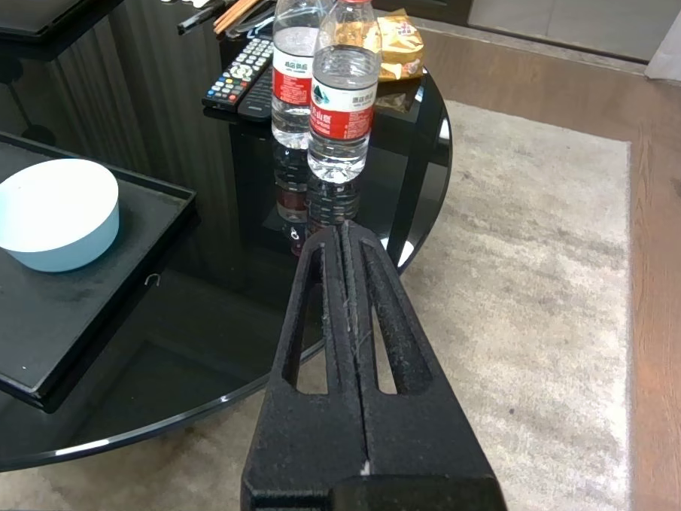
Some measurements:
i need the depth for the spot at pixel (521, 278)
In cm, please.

In this image, the depth of the spot at pixel (521, 278) is roughly 103.9 centimetres.

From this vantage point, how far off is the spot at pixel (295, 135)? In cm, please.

The camera is separated from the spot at pixel (295, 135) by 56.1 centimetres.

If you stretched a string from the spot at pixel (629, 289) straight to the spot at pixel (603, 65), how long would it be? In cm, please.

The distance of the spot at pixel (629, 289) from the spot at pixel (603, 65) is about 96.5 centimetres.

